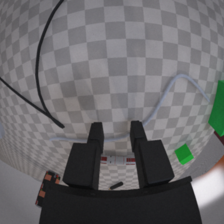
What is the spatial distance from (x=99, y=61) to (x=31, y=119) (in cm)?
15.1

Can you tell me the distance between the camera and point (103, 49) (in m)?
0.090

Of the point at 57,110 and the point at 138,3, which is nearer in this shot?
the point at 138,3

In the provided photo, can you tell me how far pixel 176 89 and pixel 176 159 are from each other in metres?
0.183

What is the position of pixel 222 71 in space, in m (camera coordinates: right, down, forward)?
(0.174, -0.065, 0.083)

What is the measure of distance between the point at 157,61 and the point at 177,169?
1.006 feet

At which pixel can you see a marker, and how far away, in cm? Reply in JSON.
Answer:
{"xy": [117, 160], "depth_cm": 16.5}

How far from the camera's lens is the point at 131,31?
0.078 meters

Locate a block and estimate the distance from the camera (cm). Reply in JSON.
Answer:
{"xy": [183, 154], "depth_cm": 15.0}

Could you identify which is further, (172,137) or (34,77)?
(172,137)

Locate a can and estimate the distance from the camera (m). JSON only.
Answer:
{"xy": [47, 177], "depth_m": 0.222}

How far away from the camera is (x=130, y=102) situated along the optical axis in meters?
0.121

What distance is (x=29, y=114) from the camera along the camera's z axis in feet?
0.443

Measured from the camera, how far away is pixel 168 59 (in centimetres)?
9.0

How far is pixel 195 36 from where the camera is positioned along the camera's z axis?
0.068 meters

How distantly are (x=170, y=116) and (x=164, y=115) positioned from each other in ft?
0.038

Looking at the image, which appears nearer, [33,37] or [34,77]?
[33,37]

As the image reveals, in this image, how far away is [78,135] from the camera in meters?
0.152

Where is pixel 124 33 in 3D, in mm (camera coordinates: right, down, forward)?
(12, -78, 80)

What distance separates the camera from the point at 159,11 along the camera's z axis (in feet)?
0.200
